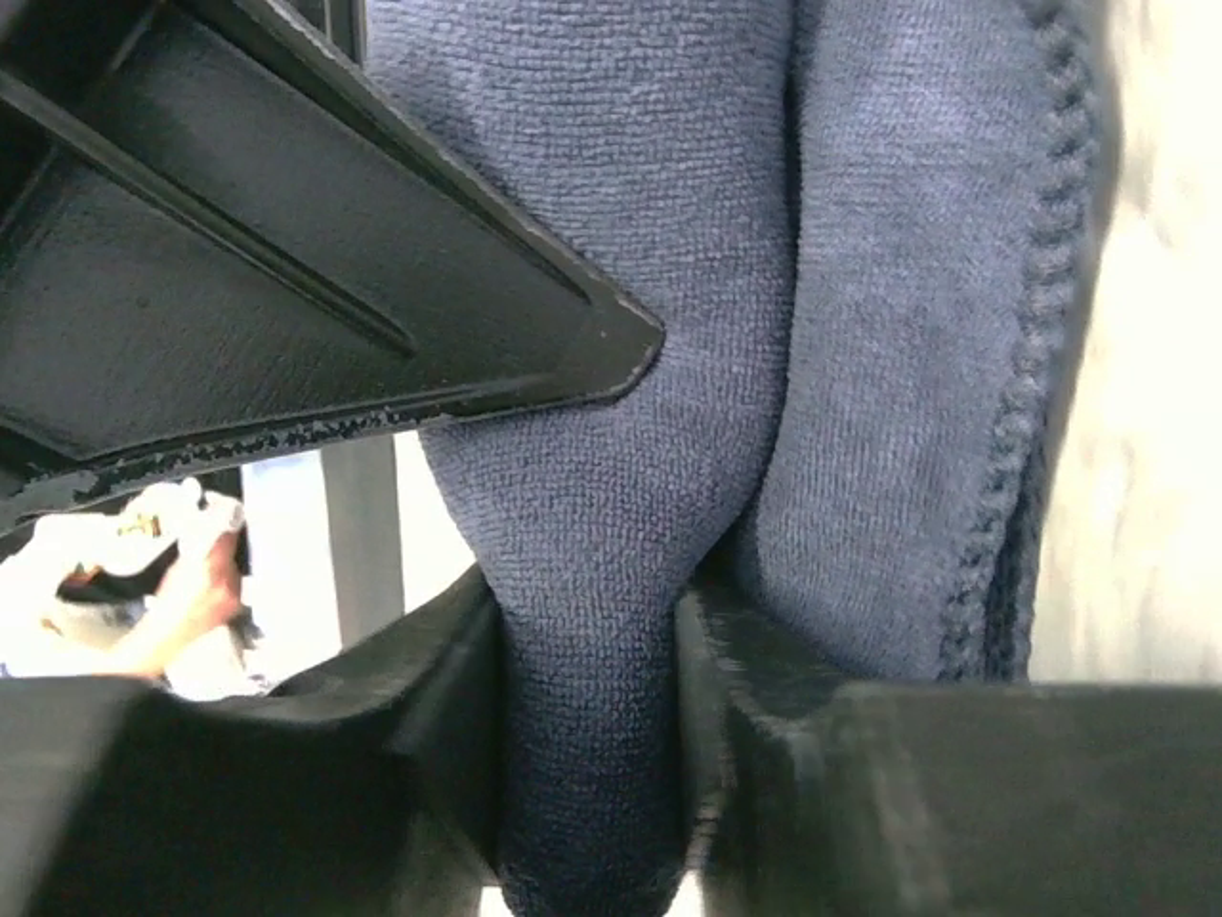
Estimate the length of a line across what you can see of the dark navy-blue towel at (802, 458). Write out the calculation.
Actual size ≈ 8.1 cm
Endpoints: (430, 458), (1030, 458)
Apparent size = 1030 - 430 = 600 px
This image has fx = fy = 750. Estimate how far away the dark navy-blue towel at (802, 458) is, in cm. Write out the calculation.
Depth = focal length × actual size / apparent size = 750 × 8.1 / 600 = 10.1 cm
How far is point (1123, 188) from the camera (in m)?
0.078
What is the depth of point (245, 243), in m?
0.088
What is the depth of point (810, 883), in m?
0.053
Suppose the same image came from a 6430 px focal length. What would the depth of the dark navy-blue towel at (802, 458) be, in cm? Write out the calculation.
Depth = focal length × actual size / apparent size = 6430 × 8.1 / 600 = 86.8 cm
